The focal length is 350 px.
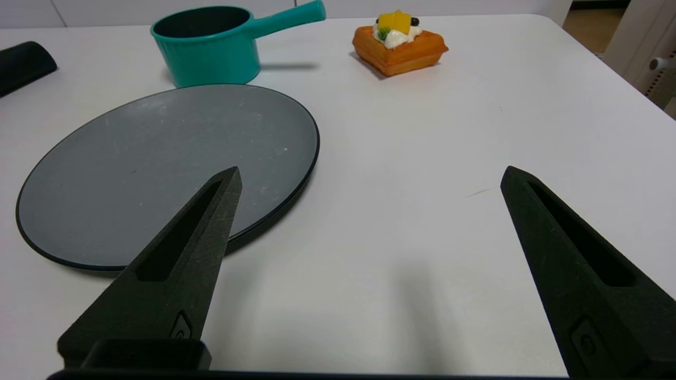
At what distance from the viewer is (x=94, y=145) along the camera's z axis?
0.30 m

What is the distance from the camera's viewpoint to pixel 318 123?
345 millimetres

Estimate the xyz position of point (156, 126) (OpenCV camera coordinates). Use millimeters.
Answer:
(-178, -66, 331)

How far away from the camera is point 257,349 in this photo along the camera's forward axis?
173 millimetres

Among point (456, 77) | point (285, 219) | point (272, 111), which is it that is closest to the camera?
point (285, 219)

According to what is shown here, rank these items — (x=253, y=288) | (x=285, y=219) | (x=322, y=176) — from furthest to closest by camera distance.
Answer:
(x=322, y=176)
(x=285, y=219)
(x=253, y=288)

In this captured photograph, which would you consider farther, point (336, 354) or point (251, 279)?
point (251, 279)

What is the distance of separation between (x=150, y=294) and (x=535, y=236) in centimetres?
10.4

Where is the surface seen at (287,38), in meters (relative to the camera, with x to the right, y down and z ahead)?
(-0.083, -0.242, 0.532)

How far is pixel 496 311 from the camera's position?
0.605 feet

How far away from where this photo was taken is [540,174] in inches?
10.80

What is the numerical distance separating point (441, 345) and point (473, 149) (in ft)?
0.61

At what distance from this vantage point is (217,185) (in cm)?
11.4

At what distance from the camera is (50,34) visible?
59.9cm

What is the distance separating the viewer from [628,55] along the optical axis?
0.93m

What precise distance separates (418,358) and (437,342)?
0.044 feet

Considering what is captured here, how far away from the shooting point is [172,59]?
0.38 metres

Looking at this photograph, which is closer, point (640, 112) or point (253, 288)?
point (253, 288)

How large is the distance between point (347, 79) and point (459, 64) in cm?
15.1

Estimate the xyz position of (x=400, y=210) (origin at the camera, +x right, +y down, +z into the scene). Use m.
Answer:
(0.043, 0.012, 0.246)

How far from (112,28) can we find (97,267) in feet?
1.97

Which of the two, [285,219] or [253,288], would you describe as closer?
[253,288]

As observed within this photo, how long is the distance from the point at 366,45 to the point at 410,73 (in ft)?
0.21
